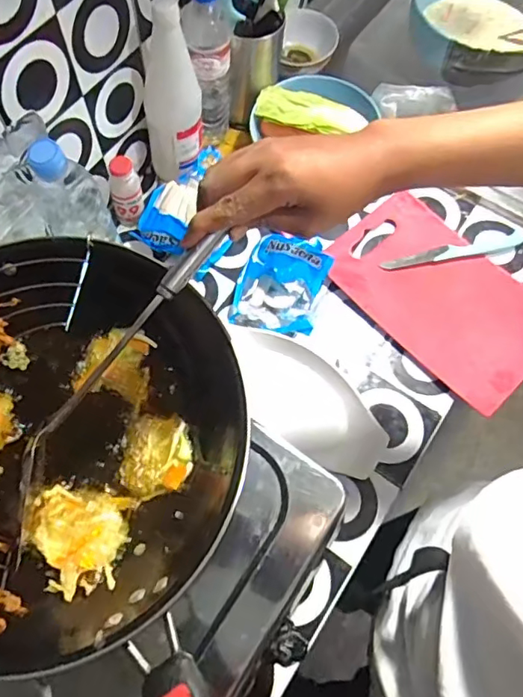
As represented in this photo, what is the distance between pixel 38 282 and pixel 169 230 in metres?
0.253

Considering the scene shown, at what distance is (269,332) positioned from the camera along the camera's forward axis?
2.146 feet

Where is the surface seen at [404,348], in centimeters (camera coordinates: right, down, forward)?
(17.4, -0.2, 67.9)

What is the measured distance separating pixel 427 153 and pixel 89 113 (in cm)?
39.9

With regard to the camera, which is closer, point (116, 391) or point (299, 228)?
point (299, 228)

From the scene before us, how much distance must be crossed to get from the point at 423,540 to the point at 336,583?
0.332 ft

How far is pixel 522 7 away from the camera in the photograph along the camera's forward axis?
0.796 metres

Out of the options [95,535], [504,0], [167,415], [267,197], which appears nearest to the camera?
[267,197]

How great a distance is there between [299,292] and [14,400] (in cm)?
36.2

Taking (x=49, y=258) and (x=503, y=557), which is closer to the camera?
(x=503, y=557)

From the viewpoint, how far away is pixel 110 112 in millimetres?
601

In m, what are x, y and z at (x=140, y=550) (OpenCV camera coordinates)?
(-0.096, 0.157, 0.423)

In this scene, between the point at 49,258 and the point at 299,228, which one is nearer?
the point at 299,228

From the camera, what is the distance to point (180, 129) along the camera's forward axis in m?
0.640

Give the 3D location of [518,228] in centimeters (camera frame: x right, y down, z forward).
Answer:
(34.9, -16.8, 75.7)

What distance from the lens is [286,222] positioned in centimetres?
37.1

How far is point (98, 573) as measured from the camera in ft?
1.352

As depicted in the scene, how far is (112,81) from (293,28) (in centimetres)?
39.5

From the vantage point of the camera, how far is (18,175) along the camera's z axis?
0.539 m

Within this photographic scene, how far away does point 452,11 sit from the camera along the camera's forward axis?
808mm

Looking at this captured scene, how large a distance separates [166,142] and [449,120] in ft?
1.295

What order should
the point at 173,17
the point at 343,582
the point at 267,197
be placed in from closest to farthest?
the point at 267,197 → the point at 173,17 → the point at 343,582

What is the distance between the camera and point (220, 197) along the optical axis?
14.06 inches
